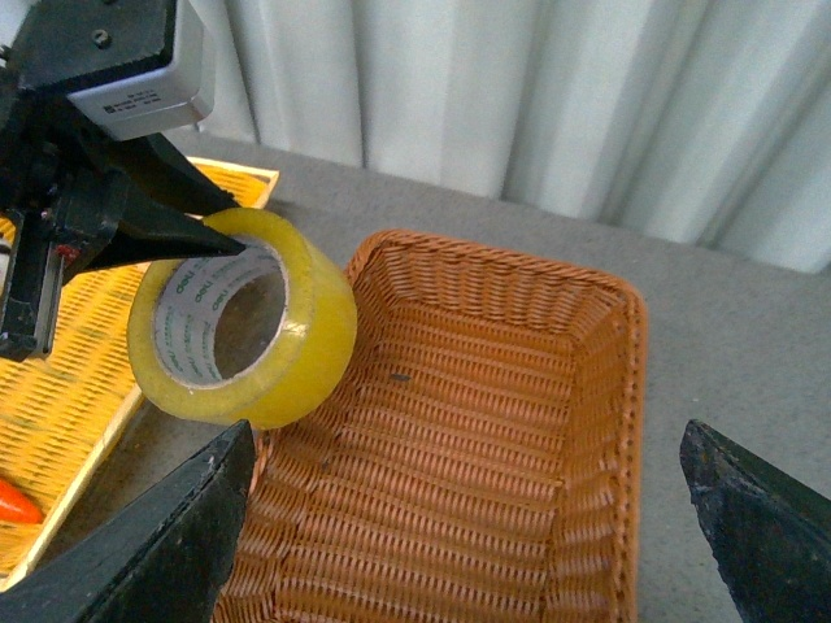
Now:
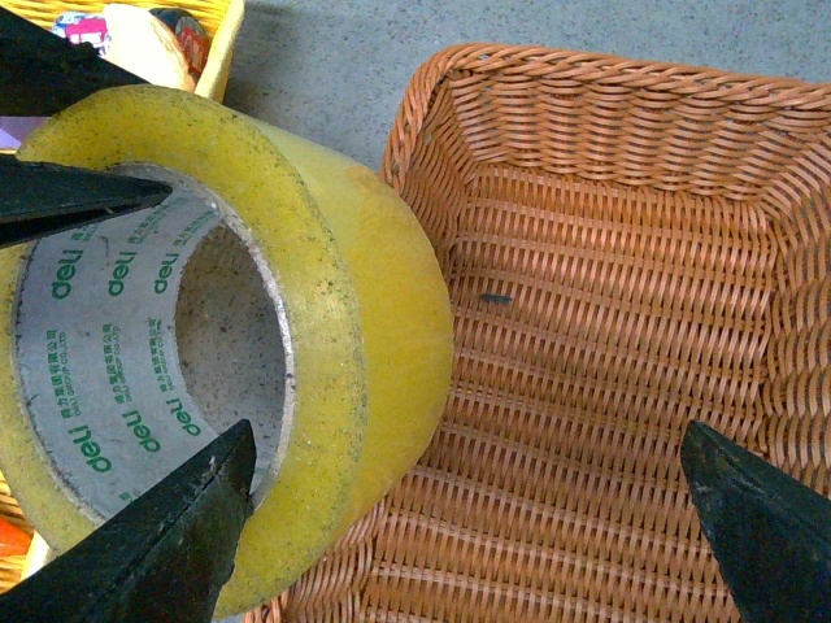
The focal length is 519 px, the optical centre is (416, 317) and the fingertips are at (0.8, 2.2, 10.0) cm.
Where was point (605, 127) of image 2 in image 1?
[475, 282]
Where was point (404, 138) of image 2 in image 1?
[352, 273]
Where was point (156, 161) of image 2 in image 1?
[247, 232]
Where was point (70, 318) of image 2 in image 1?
[178, 304]
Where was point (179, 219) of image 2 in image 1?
[236, 272]
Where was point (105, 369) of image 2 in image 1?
[184, 334]
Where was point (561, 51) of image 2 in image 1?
[448, 238]
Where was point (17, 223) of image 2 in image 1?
[184, 242]
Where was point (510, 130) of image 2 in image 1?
[419, 280]
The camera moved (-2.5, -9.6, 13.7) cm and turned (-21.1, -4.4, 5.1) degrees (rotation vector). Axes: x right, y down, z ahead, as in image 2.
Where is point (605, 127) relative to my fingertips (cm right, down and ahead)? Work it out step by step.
In image 1: (475, 282)
Lens distortion: small
With the camera's turn undone = (475, 282) rotated by (21.1, 4.4, -5.1) degrees = (511, 66)
Disparity in x = 511 - 605 = -94 px
Pixels from centre = 511 - 416 = 95 px
Depth = (focal length × move right - pixels from centre × move ahead) / disparity = (519 × (-2.5) - 95 × 13.7) / (-94) = (-1297.5 - 1301.5) / (-94) = -2599 / (-94) = 27.6 cm
Right of the camera = (x - centre x) × depth / focal length = (605 - 416) × 27.6 / 519 = 10.1 cm
Down from the camera = (y - centre y) × depth / focal length = (127 - 317) × 27.6 / 519 = -10.1 cm
From the fingertips = (right, down, depth) - fingertips = (10.1, -10.1, 27.6) - (0.8, 2.2, 10.0) = (9.3, -12.3, 17.6) cm
Would the fingertips close on that exact spot? no
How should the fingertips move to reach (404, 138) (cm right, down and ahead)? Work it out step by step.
In image 1: (352, 273)
Lens distortion: small
With the camera's turn undone = (352, 273) rotated by (21.1, 4.4, -5.1) degrees = (375, 71)
Disparity in y = 71 - 138 = -67 px
Pixels from centre = 71 - 317 = -246 px
Depth = (focal length × move down - pixels from centre × move ahead) / disparity = (519 × (-9.6) - (-246) × 13.7) / (-67) = (-4982.4 - (-3370.2)) / (-67) = -1612.2 / (-67) = 24.1 cm
Right of the camera = (x - centre x) × depth / focal length = (404 - 416) × 24.1 / 519 = -0.6 cm
Down from the camera = (y - centre y) × depth / focal length = (138 - 317) × 24.1 / 519 = -8.3 cm
From the fingertips = (right, down, depth) - fingertips = (-0.6, -8.3, 24.1) - (0.8, 2.2, 10.0) = (-1.4, -10.5, 14.1) cm
Would the fingertips close on that exact spot? no
